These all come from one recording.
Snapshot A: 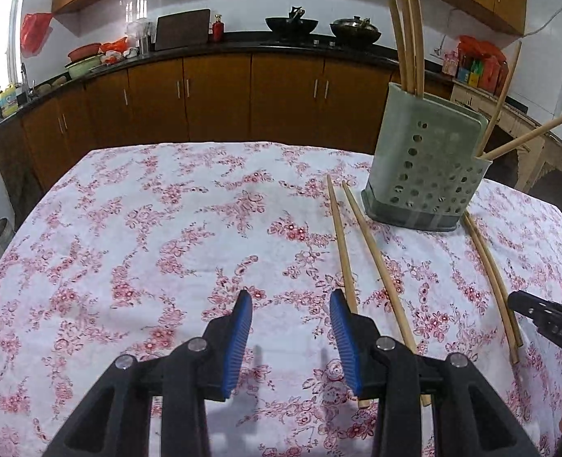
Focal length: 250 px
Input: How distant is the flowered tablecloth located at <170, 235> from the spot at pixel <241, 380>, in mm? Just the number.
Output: 154
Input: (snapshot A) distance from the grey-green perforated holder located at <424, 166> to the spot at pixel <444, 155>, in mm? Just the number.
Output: 24
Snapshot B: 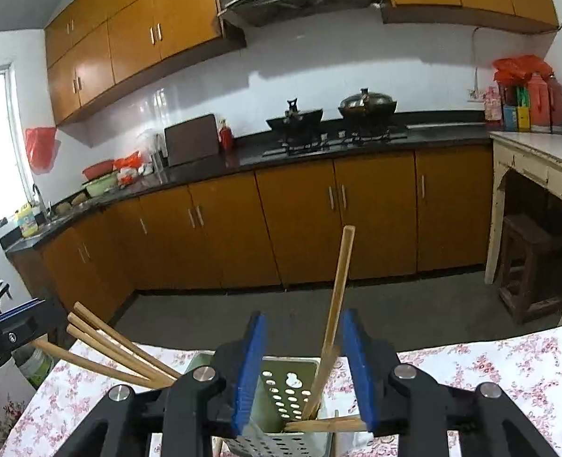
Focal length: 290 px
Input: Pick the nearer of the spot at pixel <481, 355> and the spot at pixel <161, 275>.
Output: spot at pixel <481, 355>
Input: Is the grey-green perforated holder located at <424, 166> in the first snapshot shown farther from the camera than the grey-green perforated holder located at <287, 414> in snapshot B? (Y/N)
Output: N.
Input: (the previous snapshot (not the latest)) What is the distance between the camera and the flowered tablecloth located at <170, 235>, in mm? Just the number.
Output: 233
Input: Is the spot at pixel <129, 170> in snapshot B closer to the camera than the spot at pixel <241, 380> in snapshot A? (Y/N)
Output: N.
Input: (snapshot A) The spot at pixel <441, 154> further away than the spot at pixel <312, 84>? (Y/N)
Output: N.
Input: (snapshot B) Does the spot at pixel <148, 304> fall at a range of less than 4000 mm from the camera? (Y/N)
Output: Y.
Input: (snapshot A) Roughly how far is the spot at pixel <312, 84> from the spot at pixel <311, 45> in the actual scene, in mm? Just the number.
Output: 256
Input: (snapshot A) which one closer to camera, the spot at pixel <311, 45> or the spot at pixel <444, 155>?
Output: spot at pixel <444, 155>
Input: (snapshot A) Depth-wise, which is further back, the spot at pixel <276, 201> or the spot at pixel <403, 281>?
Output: spot at pixel <276, 201>
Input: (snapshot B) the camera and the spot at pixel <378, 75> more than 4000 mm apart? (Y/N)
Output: N.
